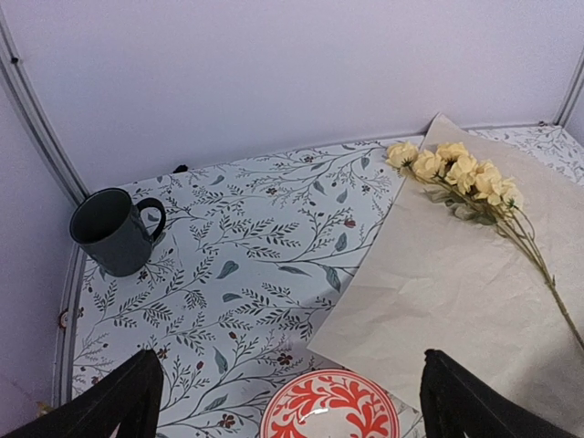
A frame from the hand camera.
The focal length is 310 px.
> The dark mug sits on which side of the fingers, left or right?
left
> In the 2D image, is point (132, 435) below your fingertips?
yes
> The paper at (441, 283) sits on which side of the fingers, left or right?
right
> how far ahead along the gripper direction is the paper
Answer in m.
0.215
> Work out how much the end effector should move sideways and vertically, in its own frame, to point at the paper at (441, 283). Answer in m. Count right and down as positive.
0.186, 0.138
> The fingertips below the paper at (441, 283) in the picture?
yes
